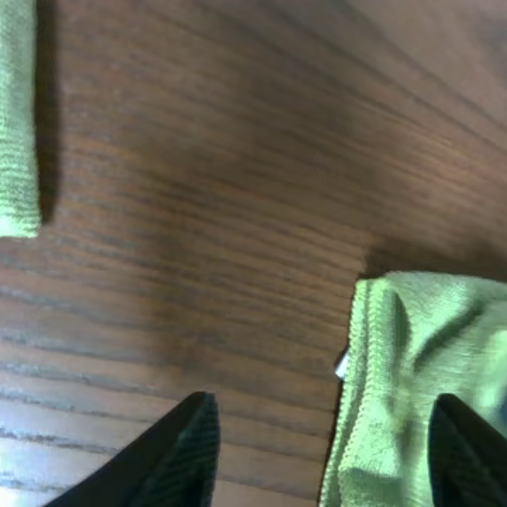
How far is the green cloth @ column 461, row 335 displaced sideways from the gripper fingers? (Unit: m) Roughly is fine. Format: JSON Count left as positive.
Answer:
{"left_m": -0.06}
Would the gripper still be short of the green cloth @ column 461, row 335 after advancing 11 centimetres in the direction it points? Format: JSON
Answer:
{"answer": false}
